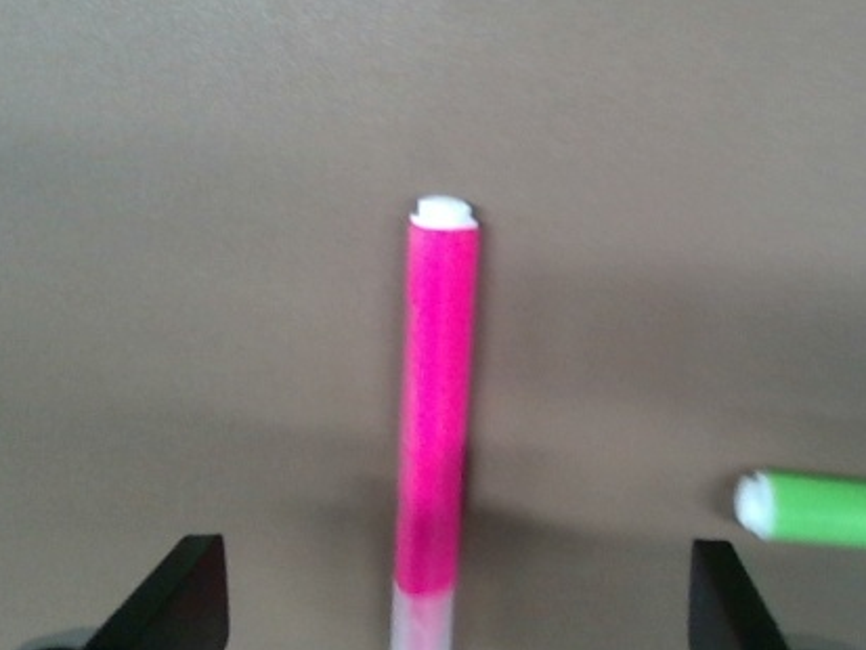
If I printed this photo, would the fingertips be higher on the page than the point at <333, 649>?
Yes.
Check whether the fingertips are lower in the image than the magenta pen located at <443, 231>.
Yes.
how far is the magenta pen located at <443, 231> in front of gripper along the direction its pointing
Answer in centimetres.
Projected onto the approach axis, the distance from the fingertips to the magenta pen located at <443, 231> comes to 3.4 centimetres.
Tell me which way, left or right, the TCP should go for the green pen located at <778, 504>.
Measured against the claw, the green pen located at <778, 504> lies right.
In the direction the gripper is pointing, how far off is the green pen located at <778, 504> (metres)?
To be level with the green pen located at <778, 504>, the gripper must still advance 0.031 metres.
